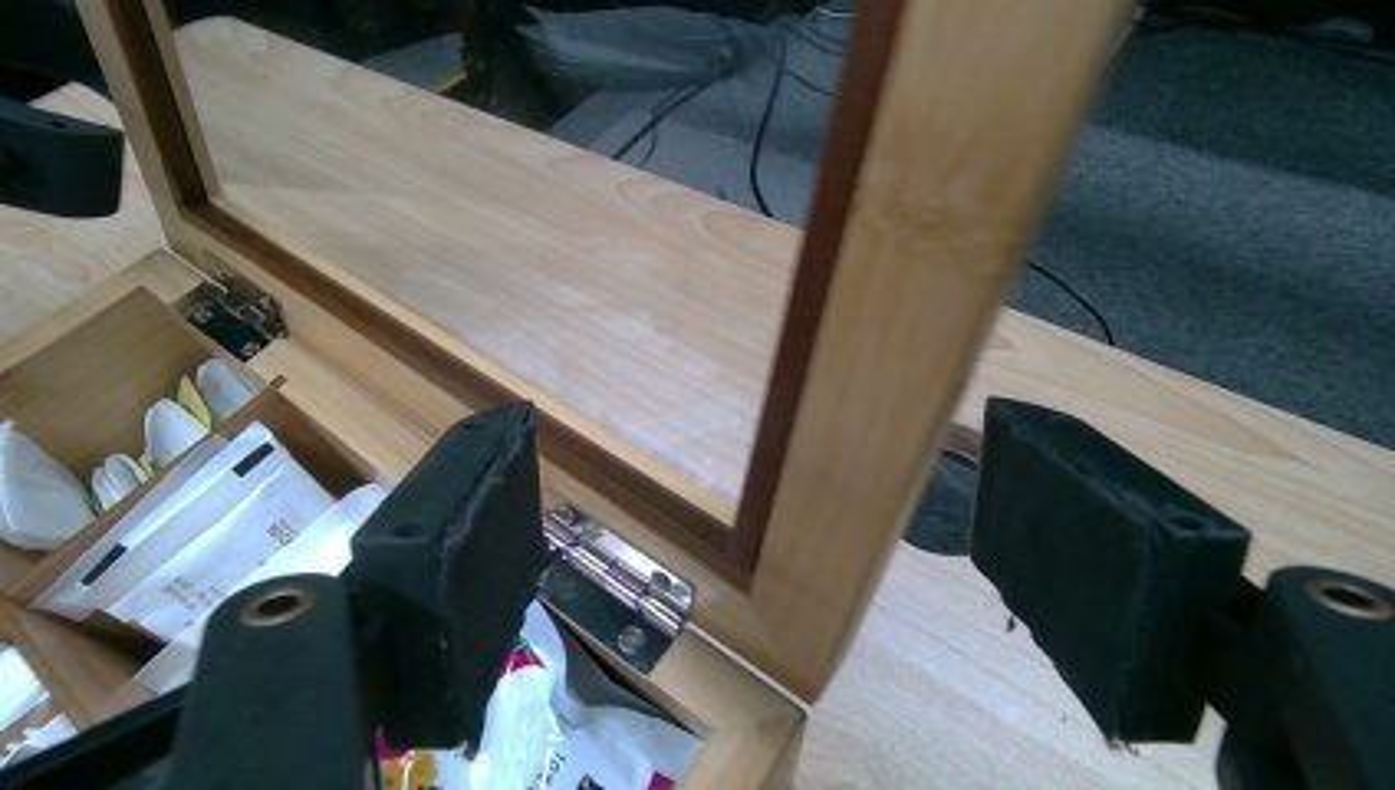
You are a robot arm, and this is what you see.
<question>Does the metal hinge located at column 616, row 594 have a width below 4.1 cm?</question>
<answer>Yes</answer>
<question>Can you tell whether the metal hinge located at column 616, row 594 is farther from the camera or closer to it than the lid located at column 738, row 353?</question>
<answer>Closer</answer>
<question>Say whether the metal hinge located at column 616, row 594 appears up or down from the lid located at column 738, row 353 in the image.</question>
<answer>Down</answer>
